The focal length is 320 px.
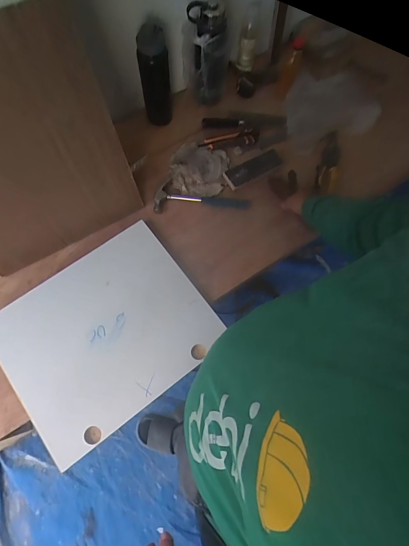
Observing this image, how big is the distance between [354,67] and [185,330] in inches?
33.84

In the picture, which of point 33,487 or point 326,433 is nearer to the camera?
point 326,433

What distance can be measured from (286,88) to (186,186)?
0.430 meters

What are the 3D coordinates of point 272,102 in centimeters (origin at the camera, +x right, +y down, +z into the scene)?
(20.6, -51.8, 97.2)

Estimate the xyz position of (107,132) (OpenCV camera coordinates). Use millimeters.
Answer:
(-203, -292, 668)

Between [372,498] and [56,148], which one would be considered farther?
[56,148]

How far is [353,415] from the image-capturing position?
0.174 m

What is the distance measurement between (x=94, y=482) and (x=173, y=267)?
39.32 inches

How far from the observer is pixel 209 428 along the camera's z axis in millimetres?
325

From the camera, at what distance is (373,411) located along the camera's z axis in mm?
168

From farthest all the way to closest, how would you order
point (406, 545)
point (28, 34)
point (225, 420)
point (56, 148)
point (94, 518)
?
point (94, 518), point (56, 148), point (28, 34), point (225, 420), point (406, 545)

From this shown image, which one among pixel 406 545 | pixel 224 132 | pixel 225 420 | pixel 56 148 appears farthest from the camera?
pixel 224 132

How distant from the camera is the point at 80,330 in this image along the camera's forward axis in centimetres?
74.5

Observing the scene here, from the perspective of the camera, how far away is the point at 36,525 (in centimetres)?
118.7

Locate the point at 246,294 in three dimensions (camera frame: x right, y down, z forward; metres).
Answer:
(0.187, 0.097, 1.420)

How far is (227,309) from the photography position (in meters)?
1.409

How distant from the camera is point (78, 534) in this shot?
1191 millimetres

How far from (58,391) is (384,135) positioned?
1077 mm

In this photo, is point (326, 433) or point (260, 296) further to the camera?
point (260, 296)

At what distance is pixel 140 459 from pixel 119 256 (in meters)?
0.905

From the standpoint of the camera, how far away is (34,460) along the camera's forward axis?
1250 mm

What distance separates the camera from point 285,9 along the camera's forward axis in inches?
36.99

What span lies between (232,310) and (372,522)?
4.184ft
